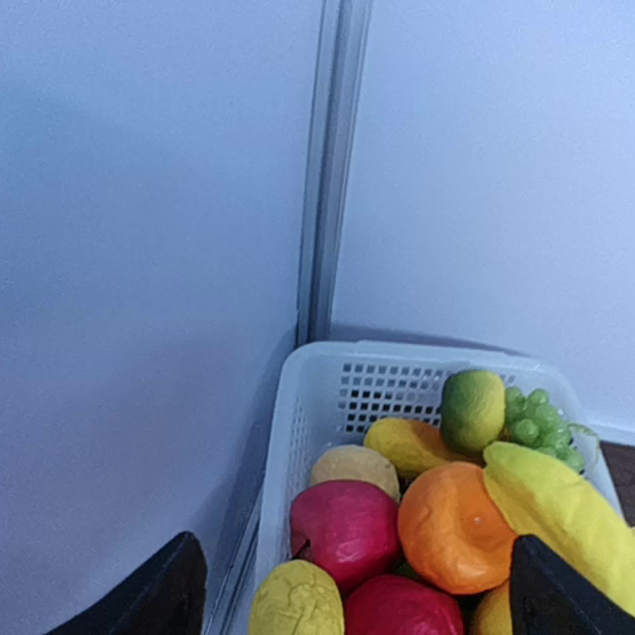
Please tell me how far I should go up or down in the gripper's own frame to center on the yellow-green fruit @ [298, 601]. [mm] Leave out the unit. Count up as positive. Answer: -112
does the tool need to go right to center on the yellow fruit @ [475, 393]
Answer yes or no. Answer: yes
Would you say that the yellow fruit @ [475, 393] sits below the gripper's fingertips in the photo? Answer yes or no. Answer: no
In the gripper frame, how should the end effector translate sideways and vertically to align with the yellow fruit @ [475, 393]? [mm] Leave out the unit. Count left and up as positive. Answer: (-94, -99)
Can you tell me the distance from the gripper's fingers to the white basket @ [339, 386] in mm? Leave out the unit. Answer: 301
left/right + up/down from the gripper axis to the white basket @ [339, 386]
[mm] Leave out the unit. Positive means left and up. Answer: (+16, -121)
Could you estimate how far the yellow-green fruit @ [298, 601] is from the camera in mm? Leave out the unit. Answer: 190
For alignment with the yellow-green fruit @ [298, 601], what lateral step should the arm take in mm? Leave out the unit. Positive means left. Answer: +28
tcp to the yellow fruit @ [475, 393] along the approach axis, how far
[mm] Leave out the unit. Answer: 228
